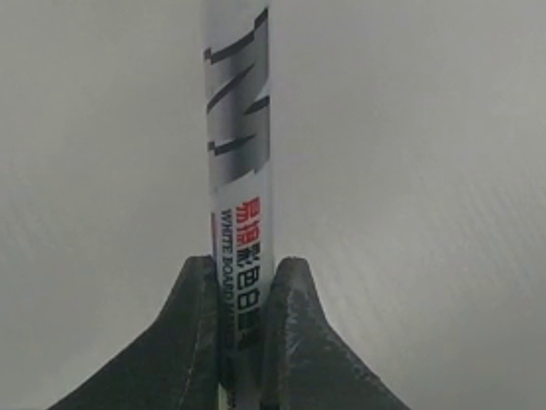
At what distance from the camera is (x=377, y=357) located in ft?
0.802

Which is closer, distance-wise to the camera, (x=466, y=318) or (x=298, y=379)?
(x=298, y=379)

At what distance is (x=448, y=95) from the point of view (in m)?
0.260

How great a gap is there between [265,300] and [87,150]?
10.2 cm

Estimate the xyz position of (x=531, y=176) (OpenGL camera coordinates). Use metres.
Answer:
(0.093, 0.010, -0.272)

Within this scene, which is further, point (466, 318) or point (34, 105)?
point (466, 318)

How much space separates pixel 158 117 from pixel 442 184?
0.325 ft

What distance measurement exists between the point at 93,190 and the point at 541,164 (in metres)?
0.160

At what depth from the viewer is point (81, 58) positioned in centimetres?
21.2

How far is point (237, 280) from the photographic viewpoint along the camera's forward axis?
12.4 centimetres

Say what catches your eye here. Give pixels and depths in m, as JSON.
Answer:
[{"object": "pen", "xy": [231, 20], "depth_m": 0.102}]

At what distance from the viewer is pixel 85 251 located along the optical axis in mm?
211

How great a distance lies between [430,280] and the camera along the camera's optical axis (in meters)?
0.254

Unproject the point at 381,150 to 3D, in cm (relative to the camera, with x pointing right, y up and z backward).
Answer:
(3.5, 1.8, -24.9)

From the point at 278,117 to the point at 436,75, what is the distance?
0.202ft

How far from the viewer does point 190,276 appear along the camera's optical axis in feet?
0.419

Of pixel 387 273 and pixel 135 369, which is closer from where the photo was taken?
pixel 135 369

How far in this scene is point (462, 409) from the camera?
0.839ft
